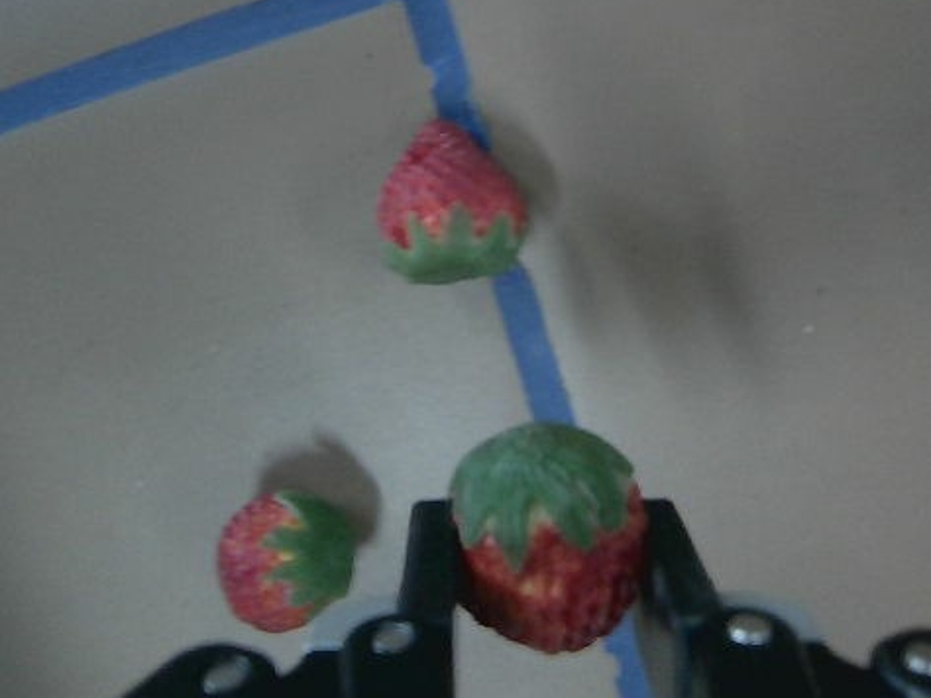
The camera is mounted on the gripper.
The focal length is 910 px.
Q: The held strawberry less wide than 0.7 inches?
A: No.
